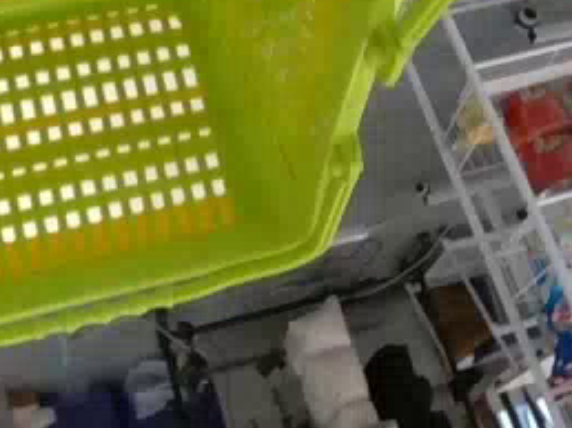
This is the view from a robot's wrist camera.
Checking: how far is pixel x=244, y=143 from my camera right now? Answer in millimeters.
499 millimeters from the camera.
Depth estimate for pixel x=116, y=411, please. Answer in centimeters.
Approximately 418.6 centimeters.
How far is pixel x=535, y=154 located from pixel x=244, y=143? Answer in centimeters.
approx 125.2 centimeters
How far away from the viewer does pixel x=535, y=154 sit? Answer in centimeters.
Somewhere near 164.9 centimeters.
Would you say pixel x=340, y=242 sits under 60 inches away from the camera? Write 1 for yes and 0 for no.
0
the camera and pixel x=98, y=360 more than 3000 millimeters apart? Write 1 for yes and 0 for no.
1
